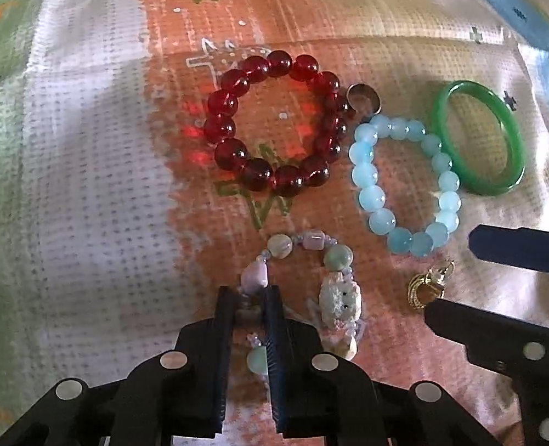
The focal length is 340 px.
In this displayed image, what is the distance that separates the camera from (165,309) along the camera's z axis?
115 millimetres

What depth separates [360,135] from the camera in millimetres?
152

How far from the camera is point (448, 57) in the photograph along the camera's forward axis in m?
0.183

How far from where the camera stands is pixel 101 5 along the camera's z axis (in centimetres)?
14.7

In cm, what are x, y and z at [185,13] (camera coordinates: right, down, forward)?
(-4.7, -11.6, 15.6)

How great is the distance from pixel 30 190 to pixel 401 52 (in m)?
0.209

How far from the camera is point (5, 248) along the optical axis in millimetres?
105

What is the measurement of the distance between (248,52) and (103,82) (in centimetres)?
7.4

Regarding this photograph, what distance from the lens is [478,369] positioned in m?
0.134

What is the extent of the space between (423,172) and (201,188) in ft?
0.352

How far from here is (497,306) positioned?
14.5 cm

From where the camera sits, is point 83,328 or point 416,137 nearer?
point 83,328

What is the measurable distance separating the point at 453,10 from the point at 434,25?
1.76 inches

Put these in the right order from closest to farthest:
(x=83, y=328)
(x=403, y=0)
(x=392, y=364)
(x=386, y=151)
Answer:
1. (x=83, y=328)
2. (x=392, y=364)
3. (x=386, y=151)
4. (x=403, y=0)

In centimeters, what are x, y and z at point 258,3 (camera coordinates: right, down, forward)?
(-0.7, -12.8, 16.7)

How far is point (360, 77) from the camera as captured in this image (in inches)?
6.45

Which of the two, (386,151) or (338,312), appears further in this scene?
(386,151)

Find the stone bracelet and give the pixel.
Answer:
(338, 299)
